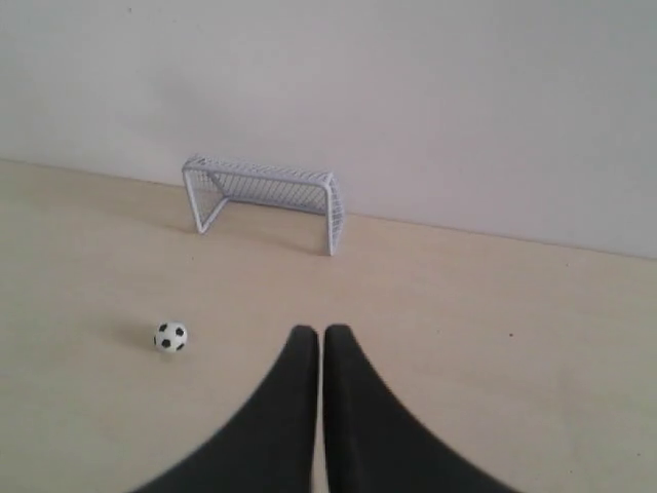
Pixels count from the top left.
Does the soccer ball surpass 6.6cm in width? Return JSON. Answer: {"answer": false}
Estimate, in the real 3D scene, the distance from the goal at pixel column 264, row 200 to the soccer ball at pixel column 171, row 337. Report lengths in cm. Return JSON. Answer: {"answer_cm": 28}
